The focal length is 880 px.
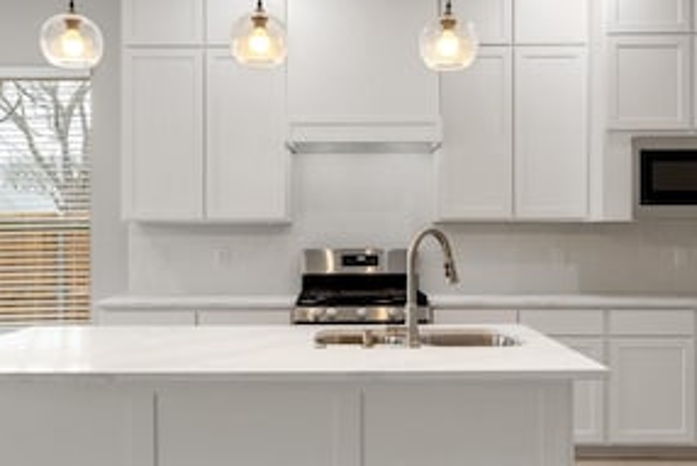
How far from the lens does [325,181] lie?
5.36 m

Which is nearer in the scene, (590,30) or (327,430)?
(327,430)

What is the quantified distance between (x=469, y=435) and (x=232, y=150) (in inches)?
116

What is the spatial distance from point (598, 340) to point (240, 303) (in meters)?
1.95

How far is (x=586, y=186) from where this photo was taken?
4.98 m

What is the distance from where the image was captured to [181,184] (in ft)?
16.5

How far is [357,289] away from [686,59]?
2.24 meters

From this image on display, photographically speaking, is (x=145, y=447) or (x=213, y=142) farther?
(x=213, y=142)

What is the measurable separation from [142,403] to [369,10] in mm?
3128

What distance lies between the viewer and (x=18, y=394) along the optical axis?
8.14 feet

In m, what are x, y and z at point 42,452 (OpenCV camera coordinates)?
(-0.86, 0.62, 2.48)

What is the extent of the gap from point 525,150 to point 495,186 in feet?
0.87

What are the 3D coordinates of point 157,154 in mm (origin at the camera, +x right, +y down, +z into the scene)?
(-1084, -441, 5021)

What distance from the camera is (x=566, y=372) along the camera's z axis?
2.28 m

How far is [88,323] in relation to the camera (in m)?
5.46

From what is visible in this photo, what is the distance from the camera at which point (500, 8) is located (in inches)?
197

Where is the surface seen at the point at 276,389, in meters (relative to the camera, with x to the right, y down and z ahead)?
(-0.20, 0.44, 2.49)

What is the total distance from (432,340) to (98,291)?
3038 millimetres

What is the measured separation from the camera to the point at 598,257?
17.4ft

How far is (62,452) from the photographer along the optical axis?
248 centimetres

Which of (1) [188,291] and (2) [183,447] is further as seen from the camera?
(1) [188,291]
